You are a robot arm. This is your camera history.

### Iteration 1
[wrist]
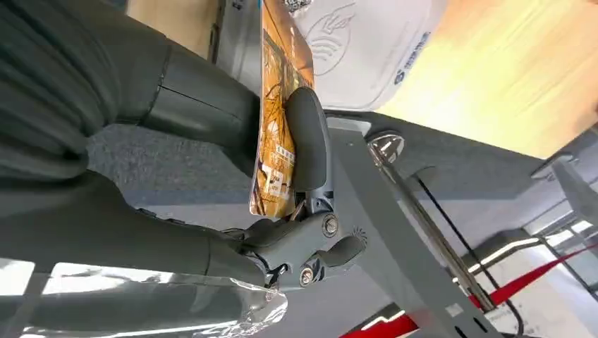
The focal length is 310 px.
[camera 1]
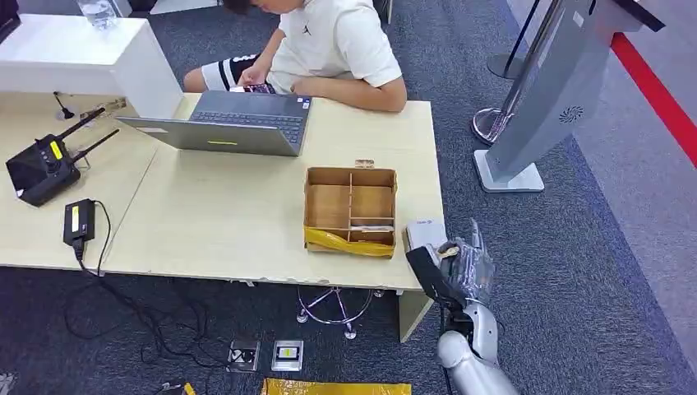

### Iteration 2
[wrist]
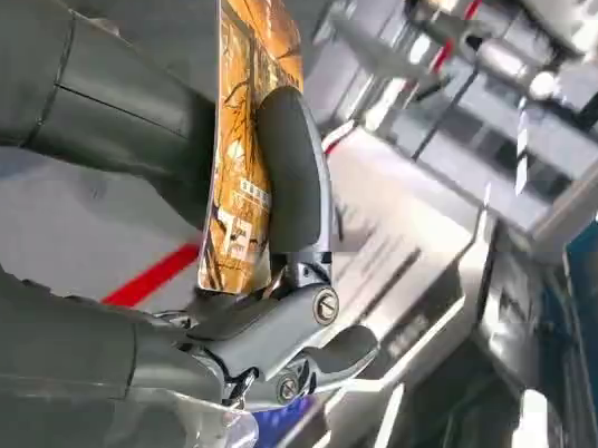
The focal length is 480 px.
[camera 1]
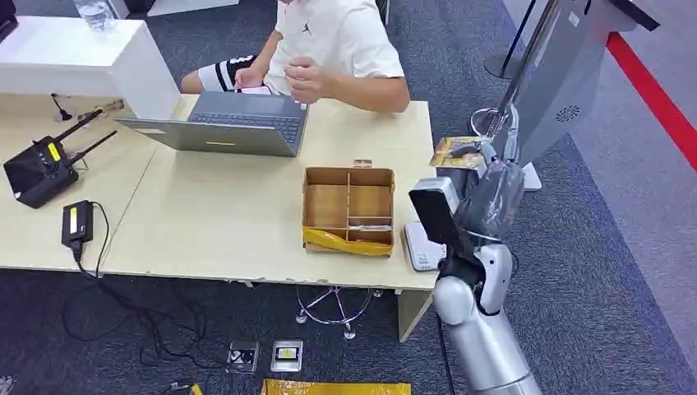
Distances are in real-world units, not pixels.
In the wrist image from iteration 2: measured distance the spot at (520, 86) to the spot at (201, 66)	5.0ft
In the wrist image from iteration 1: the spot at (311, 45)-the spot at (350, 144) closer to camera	The spot at (311, 45)

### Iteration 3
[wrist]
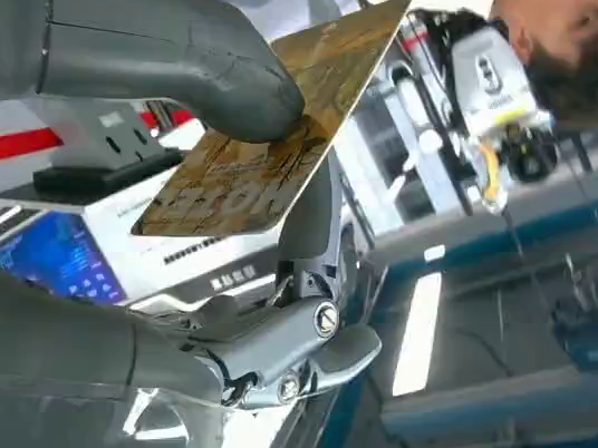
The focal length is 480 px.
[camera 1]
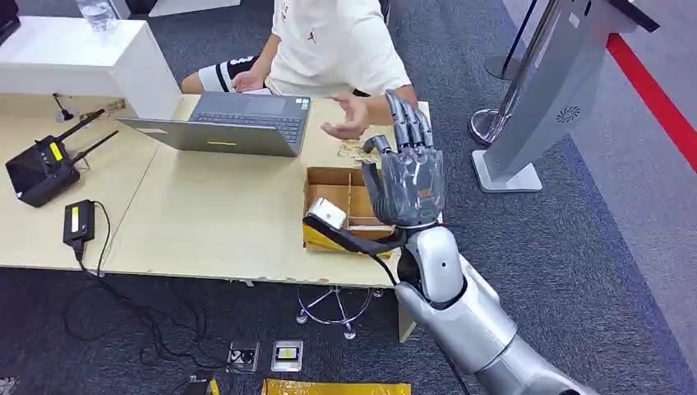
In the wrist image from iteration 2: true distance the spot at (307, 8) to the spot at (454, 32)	5.9ft
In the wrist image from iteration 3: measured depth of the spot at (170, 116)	5.2ft
